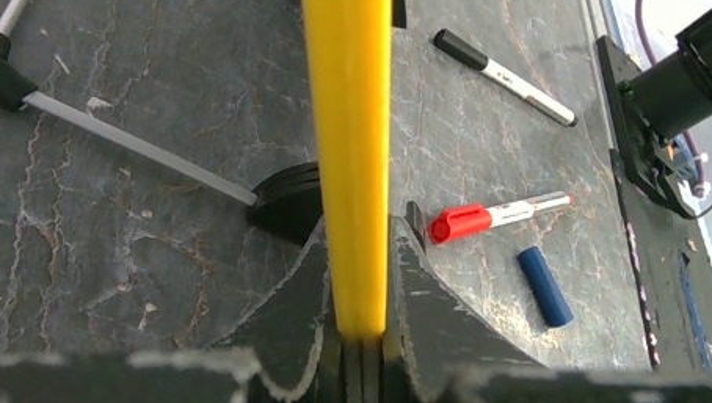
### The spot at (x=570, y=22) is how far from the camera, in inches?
24.7 inches

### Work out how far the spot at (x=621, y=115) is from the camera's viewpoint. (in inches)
21.9 inches

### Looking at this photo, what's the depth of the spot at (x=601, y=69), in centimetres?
60.9 centimetres

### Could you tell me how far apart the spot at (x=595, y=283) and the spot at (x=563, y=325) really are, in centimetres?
7.1 centimetres

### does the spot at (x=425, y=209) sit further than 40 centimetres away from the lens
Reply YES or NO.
NO

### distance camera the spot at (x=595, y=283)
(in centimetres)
39.9 centimetres

